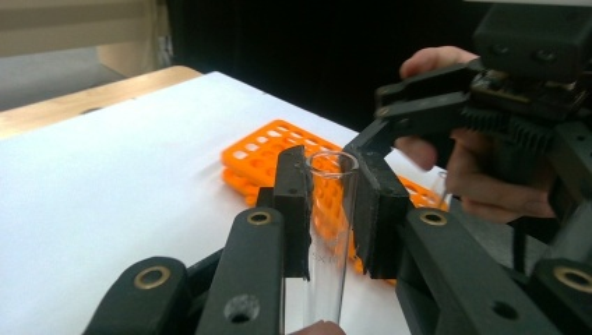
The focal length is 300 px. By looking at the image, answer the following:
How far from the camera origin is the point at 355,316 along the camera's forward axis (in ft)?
0.888

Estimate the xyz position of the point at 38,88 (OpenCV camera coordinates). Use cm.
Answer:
(-140.6, -43.1, 164.1)

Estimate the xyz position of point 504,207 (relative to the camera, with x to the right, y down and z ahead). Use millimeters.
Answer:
(134, 26, 194)

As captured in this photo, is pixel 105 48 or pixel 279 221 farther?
pixel 105 48

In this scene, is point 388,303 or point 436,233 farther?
point 388,303

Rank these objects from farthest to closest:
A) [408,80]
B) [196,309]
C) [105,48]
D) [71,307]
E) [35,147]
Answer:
[105,48]
[35,147]
[71,307]
[408,80]
[196,309]

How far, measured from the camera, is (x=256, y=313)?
49 millimetres

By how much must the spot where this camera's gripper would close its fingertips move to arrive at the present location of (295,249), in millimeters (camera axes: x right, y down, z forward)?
(-10, 21, -26)

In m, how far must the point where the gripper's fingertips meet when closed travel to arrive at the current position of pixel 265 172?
0.221

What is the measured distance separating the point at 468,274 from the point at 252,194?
0.296 metres

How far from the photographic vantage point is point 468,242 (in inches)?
2.56

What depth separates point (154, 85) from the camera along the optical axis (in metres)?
0.578

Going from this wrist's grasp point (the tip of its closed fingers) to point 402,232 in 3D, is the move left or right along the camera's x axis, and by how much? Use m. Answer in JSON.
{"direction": "right", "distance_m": 0.018}

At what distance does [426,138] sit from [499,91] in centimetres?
4.6

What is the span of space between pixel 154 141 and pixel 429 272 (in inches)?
16.47

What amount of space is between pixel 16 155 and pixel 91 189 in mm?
107

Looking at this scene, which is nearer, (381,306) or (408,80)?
(408,80)

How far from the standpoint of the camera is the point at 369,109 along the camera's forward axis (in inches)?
43.69

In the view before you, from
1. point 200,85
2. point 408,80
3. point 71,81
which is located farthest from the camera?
point 71,81

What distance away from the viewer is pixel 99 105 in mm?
490

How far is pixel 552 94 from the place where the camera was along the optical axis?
0.466ft

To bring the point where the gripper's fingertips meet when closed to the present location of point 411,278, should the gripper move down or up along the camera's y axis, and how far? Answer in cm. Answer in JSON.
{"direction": "down", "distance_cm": 2.6}

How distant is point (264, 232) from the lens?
0.069 metres

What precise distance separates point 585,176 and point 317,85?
3.713 feet

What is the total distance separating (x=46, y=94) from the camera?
161.7 centimetres

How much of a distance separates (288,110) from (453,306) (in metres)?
0.516

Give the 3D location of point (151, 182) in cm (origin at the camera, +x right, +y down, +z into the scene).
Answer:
(-16.9, 1.7, 35.2)
